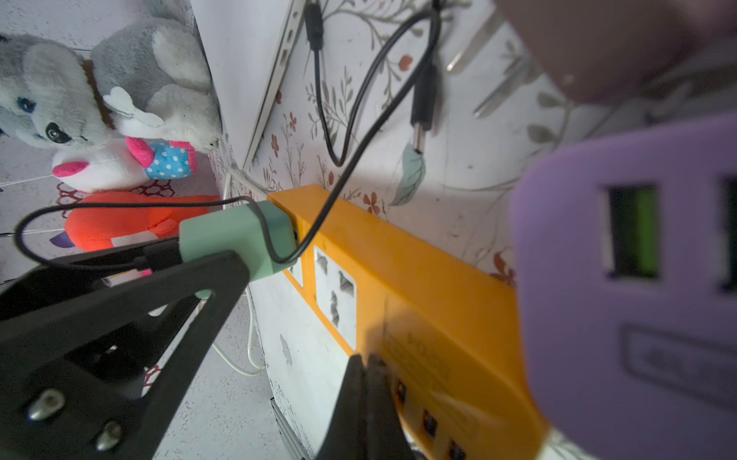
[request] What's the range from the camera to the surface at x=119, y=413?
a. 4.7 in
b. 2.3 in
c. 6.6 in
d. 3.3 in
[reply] d.
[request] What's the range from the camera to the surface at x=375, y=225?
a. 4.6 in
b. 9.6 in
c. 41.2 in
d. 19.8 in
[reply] a.
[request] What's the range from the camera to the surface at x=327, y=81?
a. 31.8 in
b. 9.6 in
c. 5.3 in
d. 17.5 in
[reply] c.
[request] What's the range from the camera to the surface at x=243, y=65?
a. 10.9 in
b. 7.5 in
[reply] b.
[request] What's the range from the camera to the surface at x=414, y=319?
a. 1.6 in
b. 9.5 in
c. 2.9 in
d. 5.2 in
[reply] c.
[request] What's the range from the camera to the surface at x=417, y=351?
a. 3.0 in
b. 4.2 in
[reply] a.
